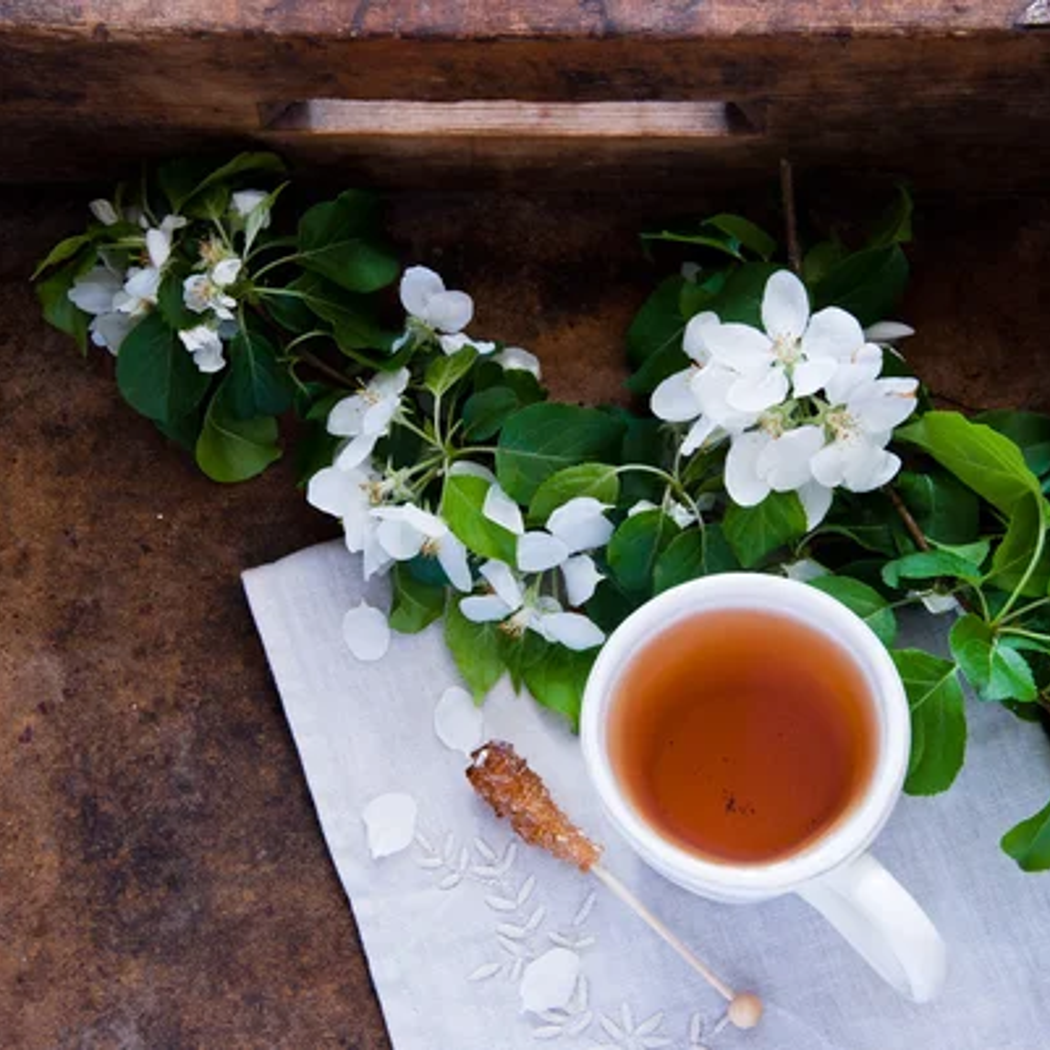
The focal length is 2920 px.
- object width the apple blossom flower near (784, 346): 1.6 inches
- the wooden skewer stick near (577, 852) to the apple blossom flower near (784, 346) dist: 6.4 inches
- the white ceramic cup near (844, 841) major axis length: 4.9 inches
